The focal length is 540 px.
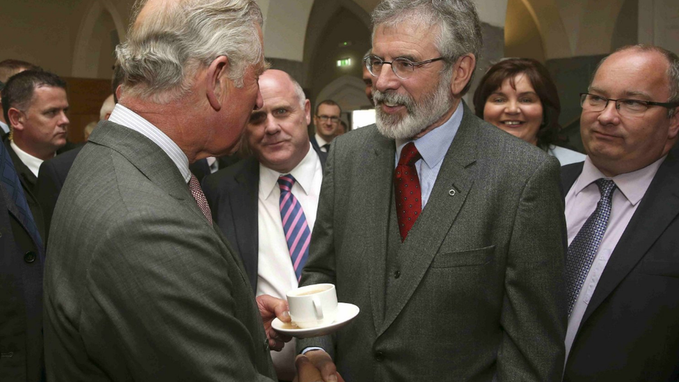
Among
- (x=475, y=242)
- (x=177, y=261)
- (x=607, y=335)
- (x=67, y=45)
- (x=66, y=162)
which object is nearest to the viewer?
(x=177, y=261)

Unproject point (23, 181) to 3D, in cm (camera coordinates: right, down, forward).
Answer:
(-147, -4, 249)

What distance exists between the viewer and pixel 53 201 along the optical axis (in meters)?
2.82

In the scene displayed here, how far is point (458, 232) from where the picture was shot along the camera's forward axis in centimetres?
149

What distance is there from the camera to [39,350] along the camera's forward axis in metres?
1.75

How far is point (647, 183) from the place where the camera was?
1.95m

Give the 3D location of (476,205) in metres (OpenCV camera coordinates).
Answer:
(0.38, 0.04, 1.50)

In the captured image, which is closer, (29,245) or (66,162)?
(29,245)

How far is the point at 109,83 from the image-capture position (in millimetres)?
10039

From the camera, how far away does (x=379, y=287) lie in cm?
158

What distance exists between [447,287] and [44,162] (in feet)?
7.87

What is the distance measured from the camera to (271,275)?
2209 mm

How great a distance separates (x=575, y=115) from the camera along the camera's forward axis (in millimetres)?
6000

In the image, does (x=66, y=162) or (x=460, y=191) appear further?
(x=66, y=162)

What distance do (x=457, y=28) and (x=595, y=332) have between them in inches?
42.8

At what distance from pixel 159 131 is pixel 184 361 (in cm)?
50

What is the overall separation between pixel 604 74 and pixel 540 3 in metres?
5.25

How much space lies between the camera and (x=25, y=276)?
175 centimetres

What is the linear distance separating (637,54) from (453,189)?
1.07 metres

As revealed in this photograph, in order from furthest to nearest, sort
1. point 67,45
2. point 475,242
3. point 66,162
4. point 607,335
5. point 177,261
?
point 67,45, point 66,162, point 607,335, point 475,242, point 177,261

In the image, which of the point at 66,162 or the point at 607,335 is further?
the point at 66,162

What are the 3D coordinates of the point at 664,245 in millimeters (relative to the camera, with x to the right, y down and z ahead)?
(1056, 177, 1744)

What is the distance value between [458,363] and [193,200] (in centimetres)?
87
